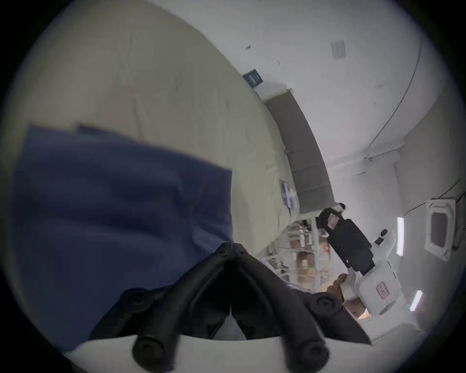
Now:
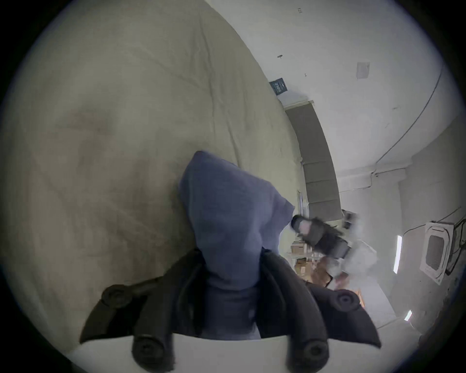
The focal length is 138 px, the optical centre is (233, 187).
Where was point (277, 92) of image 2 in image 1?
[253, 84]
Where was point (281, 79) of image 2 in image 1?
[254, 71]
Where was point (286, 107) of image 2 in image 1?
[264, 99]
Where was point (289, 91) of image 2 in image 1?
[265, 82]
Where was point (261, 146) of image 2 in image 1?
[194, 121]
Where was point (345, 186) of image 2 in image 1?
[340, 175]
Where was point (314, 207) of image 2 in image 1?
[303, 196]
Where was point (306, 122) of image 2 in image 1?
[286, 110]
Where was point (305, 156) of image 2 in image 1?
[288, 145]
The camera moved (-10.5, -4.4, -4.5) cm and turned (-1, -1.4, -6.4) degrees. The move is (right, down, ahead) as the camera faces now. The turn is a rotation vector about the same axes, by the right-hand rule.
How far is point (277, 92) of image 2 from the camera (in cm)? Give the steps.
Match in image 1: (253, 84)
Lens distortion: too large to triangulate
Depth ≈ 106.9 cm
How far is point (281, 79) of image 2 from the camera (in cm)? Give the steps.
Match in image 1: (254, 71)
Lens distortion: too large to triangulate
Depth ≈ 91.7 cm
